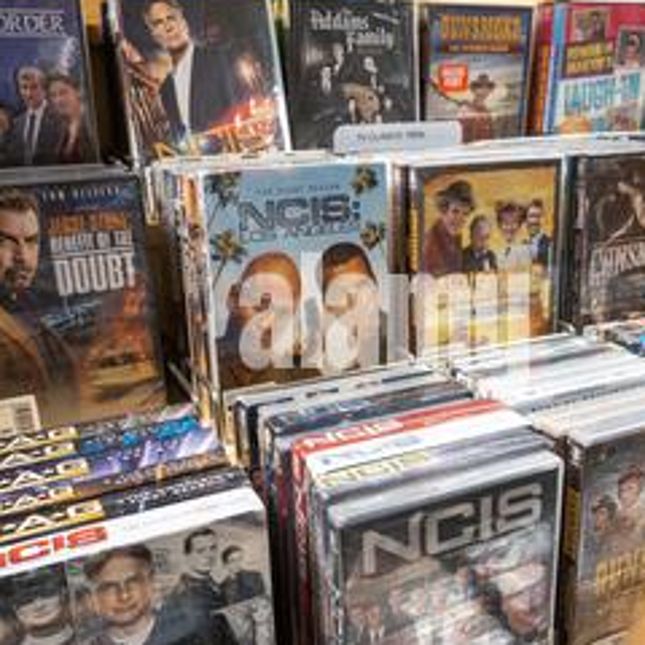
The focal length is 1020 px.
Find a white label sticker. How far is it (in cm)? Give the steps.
Location: (396, 135)
Opposite edges: (334, 141), (460, 133)
Span in pixels = √((460 − 334)² + (141 − 133)²) = 126 px
True span ≈ 8.2 cm
Distance = focal length × true span / span in pixels = 1020 × 8.2 / 126 = 66.4 cm
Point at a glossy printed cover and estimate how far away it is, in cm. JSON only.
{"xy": [122, 624], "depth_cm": 42.8}
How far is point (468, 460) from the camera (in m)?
0.470
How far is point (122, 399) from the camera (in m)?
0.616
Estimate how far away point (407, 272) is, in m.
0.619
